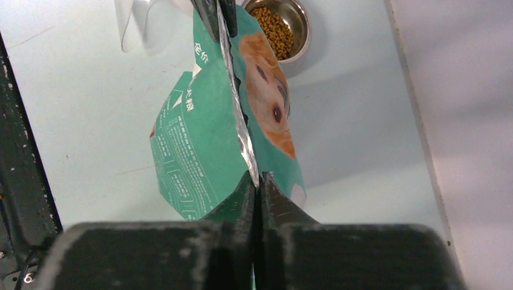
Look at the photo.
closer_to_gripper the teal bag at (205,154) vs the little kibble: teal bag
